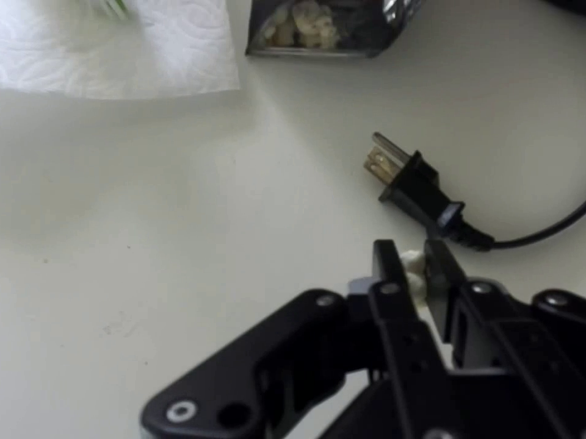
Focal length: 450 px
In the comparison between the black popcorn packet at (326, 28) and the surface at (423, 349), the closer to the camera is the surface at (423, 349).
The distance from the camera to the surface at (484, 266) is 8.6 inches.
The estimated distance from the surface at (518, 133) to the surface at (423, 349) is 7.2 inches.
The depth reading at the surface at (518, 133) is 9.1 inches.
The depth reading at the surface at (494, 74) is 9.4 inches.
